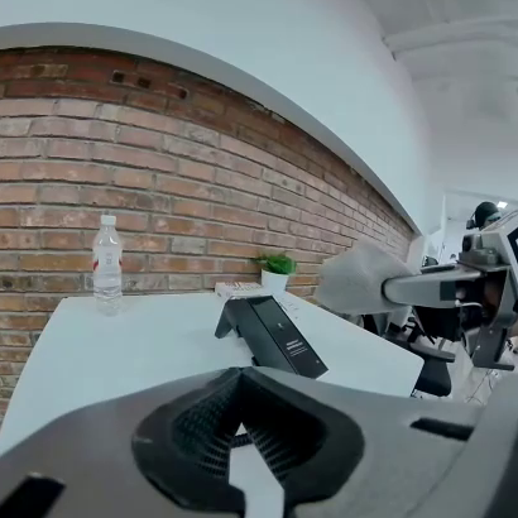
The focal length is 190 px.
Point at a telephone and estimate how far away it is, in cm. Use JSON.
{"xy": [273, 334], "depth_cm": 32.5}
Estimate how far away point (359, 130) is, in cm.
67.1
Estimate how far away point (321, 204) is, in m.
0.86
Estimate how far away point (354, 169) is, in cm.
94.9
